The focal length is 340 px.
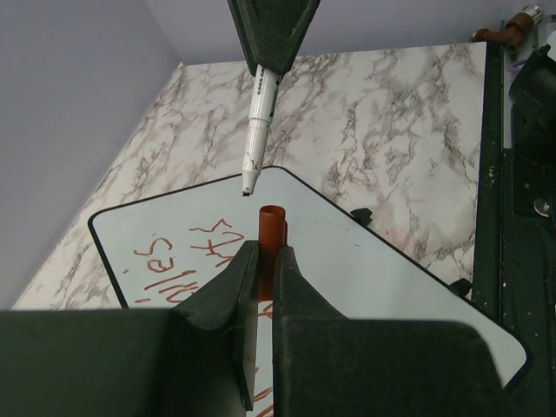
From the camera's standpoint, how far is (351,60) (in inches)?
27.31

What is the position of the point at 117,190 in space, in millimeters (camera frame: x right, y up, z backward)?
(-333, 45, -693)

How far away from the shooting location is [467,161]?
48.7 cm

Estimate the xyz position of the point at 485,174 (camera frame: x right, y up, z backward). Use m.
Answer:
(0.286, 0.054, -0.471)

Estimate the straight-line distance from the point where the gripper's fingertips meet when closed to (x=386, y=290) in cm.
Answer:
24.8

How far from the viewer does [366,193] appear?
1.674 ft

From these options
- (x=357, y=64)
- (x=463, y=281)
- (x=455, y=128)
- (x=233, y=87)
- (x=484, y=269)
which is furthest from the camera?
(x=233, y=87)

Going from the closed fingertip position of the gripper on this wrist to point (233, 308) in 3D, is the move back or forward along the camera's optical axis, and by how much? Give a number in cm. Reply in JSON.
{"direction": "back", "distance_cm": 6.9}

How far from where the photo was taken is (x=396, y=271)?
1.257 feet

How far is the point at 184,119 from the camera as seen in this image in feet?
2.488

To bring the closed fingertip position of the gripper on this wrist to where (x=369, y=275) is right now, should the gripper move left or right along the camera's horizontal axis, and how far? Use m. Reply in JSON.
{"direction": "right", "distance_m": 0.105}

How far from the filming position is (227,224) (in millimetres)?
430

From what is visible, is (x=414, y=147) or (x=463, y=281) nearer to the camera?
(x=463, y=281)

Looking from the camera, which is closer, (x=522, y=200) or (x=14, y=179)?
(x=522, y=200)

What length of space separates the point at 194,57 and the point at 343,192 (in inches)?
24.70

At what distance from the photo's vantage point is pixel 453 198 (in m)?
0.463

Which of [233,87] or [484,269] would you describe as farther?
[233,87]

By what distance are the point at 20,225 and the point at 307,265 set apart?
54.9cm

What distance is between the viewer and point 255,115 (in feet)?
0.432

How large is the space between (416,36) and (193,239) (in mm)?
595

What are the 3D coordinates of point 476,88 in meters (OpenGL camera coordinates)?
(0.324, 0.205, -0.556)

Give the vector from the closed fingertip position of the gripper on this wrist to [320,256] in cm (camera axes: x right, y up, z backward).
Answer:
(5.2, -3.2, -24.5)

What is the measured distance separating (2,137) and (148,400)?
71.3 cm

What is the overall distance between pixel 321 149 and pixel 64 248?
520 mm

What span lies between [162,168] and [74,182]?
0.599ft

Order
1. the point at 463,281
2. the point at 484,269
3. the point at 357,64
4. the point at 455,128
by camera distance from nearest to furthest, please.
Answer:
the point at 463,281
the point at 484,269
the point at 455,128
the point at 357,64

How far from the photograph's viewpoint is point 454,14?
24.36 inches
